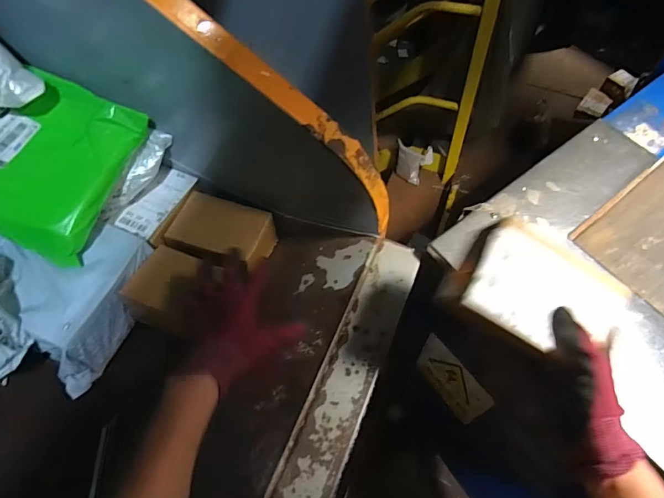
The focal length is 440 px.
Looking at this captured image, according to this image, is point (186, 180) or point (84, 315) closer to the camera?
point (84, 315)

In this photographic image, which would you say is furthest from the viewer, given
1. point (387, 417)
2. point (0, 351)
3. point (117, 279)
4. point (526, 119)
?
point (526, 119)

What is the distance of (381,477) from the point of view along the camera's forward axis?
1.20 metres

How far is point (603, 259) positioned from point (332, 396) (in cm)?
42.1

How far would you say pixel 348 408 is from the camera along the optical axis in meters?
0.50

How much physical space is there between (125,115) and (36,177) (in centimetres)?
12.9

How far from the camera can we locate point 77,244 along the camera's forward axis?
1.845ft

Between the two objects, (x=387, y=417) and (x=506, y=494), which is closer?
(x=506, y=494)

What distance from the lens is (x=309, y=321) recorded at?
0.57 meters

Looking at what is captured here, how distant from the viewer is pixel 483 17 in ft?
3.78

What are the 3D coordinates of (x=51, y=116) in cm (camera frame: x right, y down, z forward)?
(-36.3, -17.2, 58.4)

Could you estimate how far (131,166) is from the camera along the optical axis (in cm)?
61.8

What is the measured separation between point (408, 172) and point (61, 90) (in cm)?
125.7

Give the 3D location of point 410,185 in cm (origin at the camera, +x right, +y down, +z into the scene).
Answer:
(30.7, -24.6, 167.7)

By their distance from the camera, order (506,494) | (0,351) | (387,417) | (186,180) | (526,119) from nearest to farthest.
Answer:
(0,351) < (186,180) < (506,494) < (387,417) < (526,119)

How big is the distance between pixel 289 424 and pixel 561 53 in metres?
2.37

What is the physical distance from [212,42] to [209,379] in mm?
332

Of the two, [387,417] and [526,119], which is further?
[526,119]

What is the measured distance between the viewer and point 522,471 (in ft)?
3.00

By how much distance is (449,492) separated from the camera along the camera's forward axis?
3.751 ft

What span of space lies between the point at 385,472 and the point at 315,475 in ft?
2.75

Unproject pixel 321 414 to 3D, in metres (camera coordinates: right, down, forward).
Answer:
(-0.011, 0.188, 0.498)

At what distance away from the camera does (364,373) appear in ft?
1.71
